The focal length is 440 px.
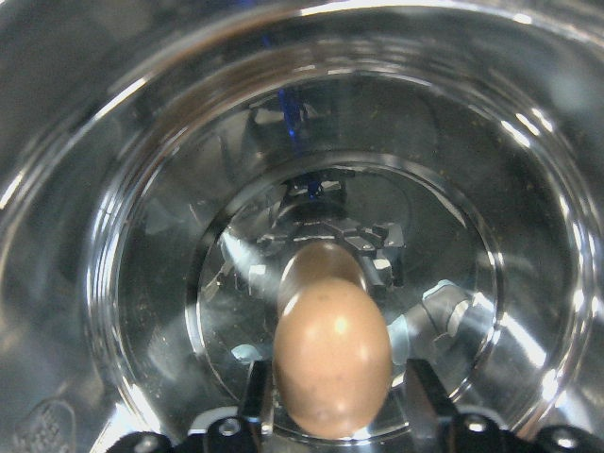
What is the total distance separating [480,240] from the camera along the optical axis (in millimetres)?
191

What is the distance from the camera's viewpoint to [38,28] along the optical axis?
10.1 cm

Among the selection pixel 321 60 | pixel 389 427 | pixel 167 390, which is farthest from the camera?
pixel 389 427

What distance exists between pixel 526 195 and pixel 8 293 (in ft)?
0.604

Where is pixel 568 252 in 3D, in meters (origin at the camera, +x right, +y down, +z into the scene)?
(0.106, 0.011, 0.175)

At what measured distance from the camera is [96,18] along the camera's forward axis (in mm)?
108

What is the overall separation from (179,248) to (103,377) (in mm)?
57

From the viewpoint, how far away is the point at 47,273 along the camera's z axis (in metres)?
0.144

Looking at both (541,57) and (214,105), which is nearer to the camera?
(541,57)

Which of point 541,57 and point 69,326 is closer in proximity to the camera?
point 541,57

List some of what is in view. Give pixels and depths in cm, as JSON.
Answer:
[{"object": "egg", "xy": [332, 354], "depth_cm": 13.0}]

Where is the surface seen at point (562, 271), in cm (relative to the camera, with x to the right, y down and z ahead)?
(10.6, 1.9, 17.9)

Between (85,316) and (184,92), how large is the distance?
0.090 meters

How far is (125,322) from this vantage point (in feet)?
0.568

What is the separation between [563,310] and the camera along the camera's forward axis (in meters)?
0.183

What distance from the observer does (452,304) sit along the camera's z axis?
0.198 m

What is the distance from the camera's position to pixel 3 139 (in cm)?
11.1

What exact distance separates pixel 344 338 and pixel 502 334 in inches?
4.06
